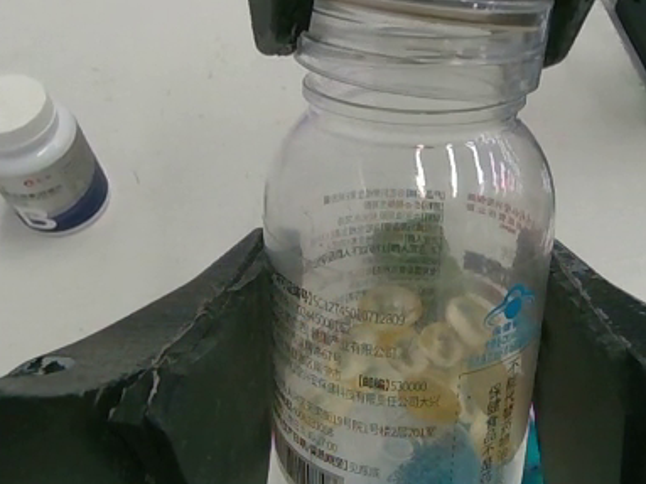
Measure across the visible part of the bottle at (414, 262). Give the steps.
Real span ≈ 4.6 cm
Opposite edges: (268, 255), (546, 270)
Apparent span = √((546 − 268)² + (270 − 255)²) = 278 px
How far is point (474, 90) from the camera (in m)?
0.093
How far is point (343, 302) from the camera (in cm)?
10.1
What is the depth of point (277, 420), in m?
0.119
